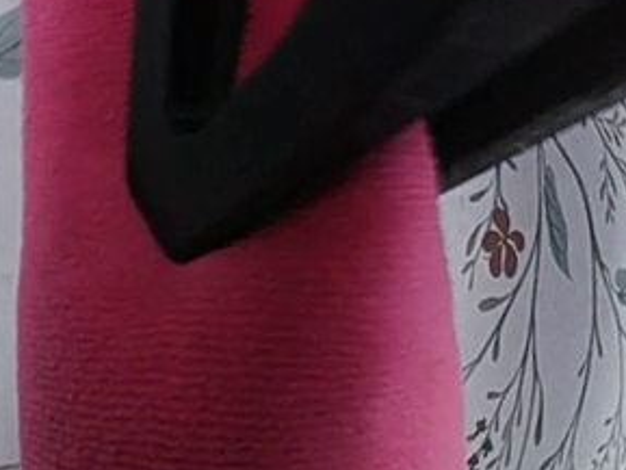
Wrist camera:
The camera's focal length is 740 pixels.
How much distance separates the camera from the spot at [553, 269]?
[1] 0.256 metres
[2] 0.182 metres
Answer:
[2] 0.182 metres
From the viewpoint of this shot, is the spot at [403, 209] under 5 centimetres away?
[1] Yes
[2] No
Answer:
[2] No
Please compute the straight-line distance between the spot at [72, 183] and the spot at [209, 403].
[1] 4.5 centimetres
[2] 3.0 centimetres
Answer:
[2] 3.0 centimetres
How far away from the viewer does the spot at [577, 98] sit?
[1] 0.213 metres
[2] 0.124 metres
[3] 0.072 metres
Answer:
[3] 0.072 metres
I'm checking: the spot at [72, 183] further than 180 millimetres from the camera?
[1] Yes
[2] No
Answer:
[2] No
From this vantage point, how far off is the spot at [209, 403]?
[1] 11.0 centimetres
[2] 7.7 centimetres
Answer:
[2] 7.7 centimetres
